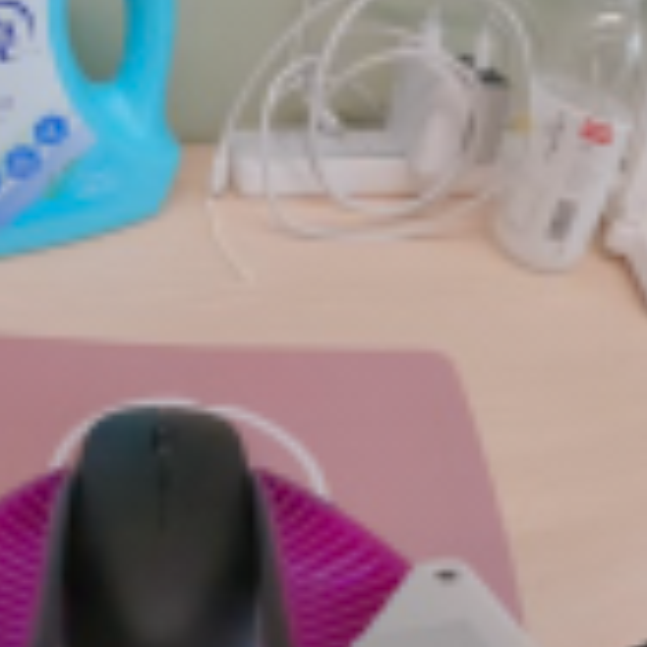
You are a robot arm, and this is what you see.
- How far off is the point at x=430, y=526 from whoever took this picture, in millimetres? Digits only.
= 218
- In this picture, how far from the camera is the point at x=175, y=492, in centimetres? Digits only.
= 13.2
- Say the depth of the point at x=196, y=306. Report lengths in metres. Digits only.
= 0.284
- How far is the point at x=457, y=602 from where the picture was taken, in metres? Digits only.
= 0.096
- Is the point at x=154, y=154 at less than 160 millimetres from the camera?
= nope
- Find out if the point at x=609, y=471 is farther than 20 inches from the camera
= nope
